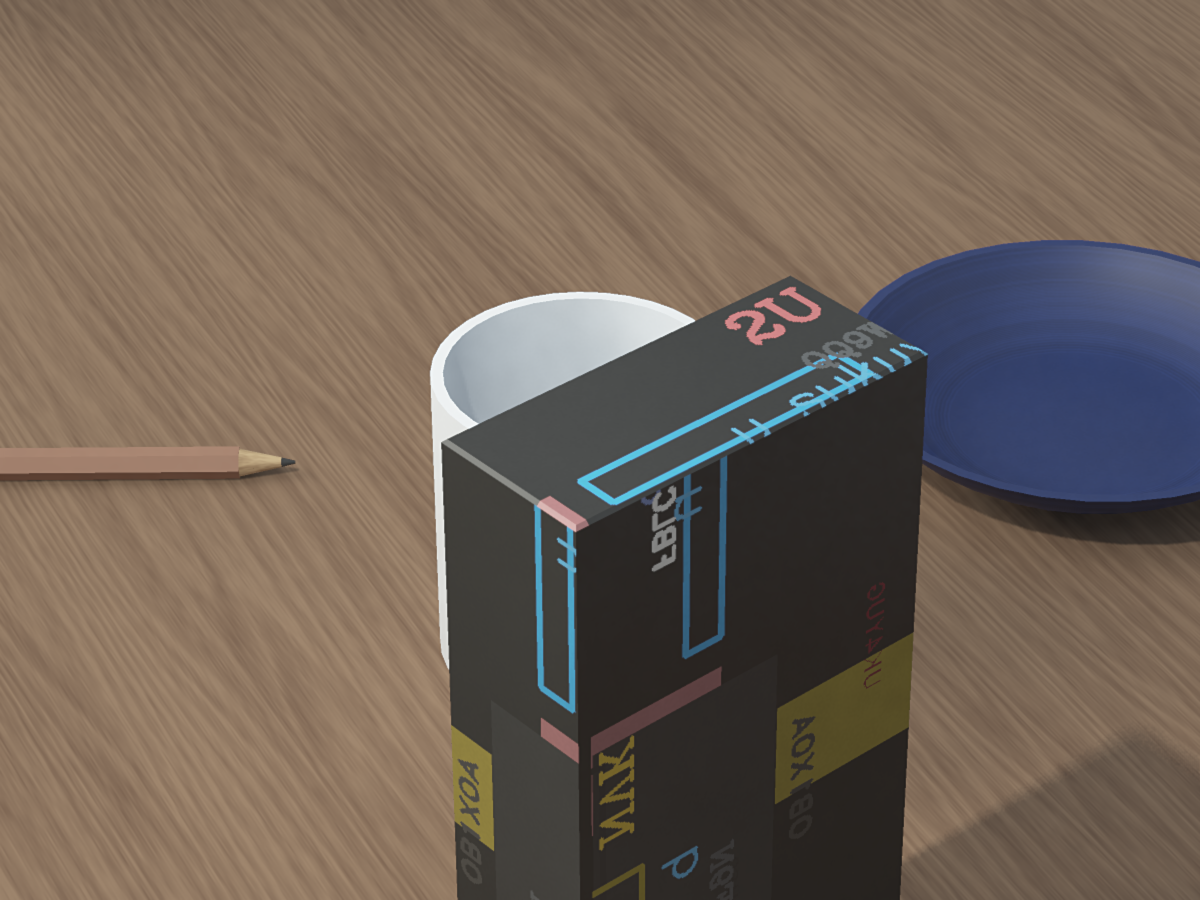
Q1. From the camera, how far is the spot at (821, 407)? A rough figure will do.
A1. The camera sees the spot at (821, 407) at a depth of 72 cm.

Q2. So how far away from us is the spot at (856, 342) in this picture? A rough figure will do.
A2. The image puts the spot at (856, 342) at a depth of 74 cm.

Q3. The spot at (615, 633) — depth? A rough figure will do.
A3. The range from the camera to the spot at (615, 633) is 71 cm.

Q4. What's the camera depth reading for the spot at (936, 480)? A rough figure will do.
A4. From the lens, the spot at (936, 480) is about 101 cm away.

